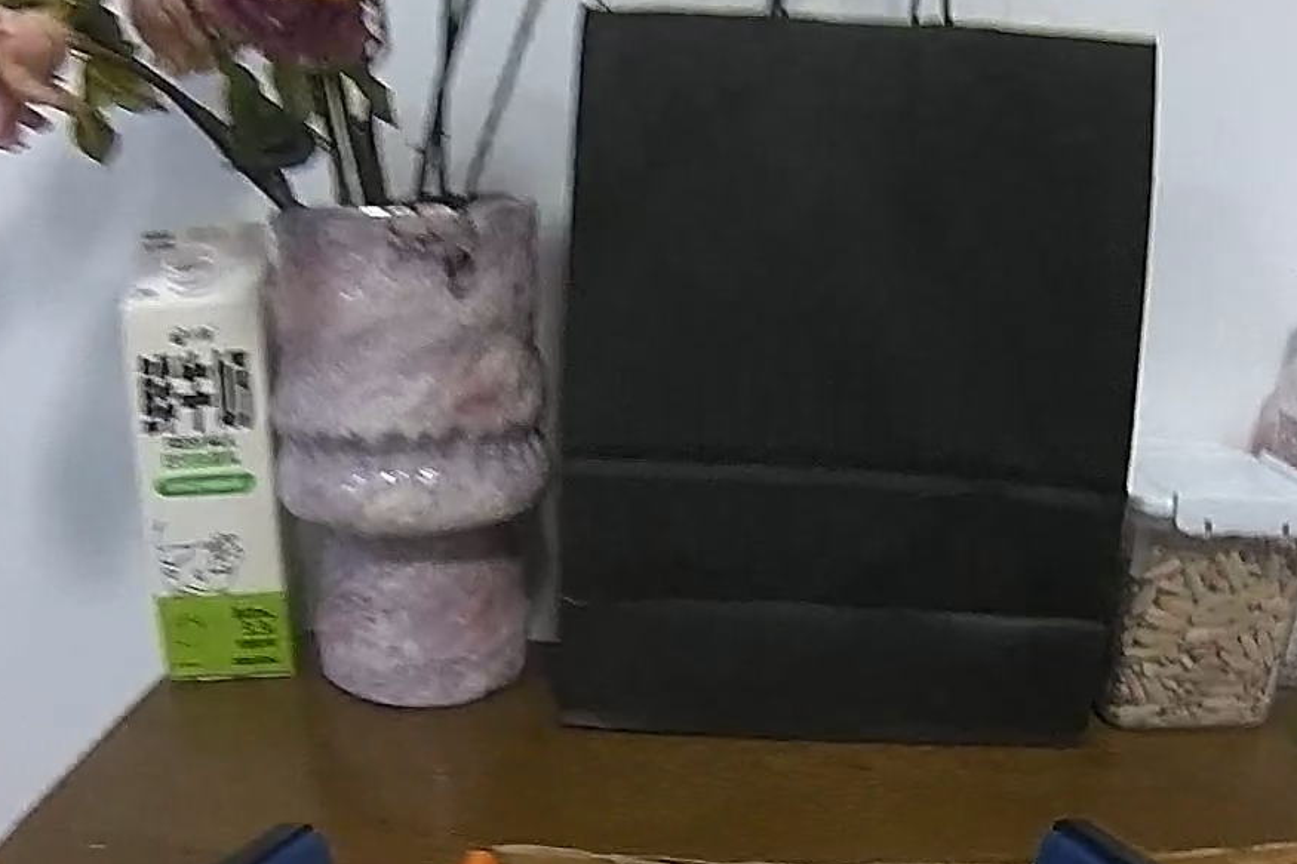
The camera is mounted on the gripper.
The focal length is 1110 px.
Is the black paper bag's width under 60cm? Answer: yes
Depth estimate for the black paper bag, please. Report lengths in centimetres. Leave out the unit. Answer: 47.6
